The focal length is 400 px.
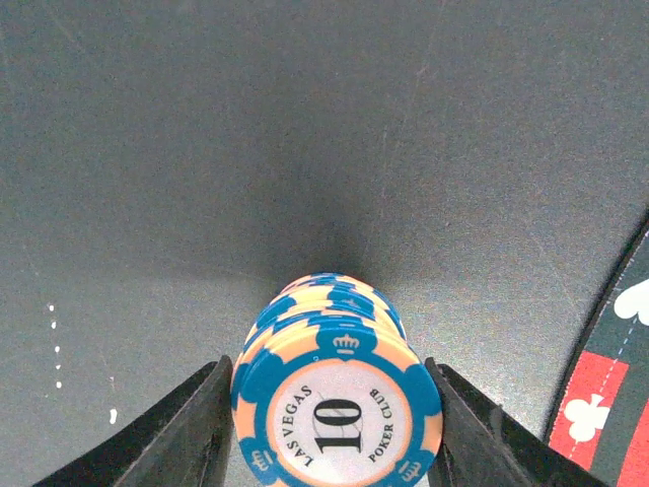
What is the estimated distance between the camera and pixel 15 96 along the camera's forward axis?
115mm

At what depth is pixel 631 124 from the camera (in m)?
0.11

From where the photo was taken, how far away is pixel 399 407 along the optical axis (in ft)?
0.25

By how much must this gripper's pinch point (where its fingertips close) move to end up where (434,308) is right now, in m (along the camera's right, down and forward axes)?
(0.033, -0.014, 0.028)

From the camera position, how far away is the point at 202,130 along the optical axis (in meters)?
0.12

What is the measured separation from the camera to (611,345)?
0.402ft

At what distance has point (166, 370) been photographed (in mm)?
129

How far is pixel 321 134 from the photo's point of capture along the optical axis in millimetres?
115

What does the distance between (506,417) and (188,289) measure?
3.73 inches

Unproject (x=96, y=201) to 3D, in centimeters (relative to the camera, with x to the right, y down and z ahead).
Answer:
(-6.9, -1.4, 12.0)

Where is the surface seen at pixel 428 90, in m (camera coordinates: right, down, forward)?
(0.029, -0.044, 0.112)

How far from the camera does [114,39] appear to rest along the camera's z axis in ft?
0.36

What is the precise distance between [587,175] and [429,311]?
0.06 metres

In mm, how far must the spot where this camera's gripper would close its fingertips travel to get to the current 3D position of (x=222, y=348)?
46

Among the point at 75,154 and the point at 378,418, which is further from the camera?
the point at 75,154

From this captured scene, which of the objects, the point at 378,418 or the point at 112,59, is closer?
the point at 378,418

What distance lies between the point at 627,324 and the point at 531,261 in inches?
1.42

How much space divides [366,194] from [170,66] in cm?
6.7

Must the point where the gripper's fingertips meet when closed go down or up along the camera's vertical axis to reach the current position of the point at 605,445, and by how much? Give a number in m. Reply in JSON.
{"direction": "down", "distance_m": 0.032}

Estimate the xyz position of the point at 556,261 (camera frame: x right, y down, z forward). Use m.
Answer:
(0.070, 0.005, 0.120)

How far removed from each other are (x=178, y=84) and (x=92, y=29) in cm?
2.8

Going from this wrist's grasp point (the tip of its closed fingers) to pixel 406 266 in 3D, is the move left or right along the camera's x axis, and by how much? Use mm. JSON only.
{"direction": "right", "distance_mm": 24}

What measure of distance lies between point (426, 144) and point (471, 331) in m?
0.06

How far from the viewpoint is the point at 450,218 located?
118mm

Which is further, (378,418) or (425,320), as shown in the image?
(425,320)
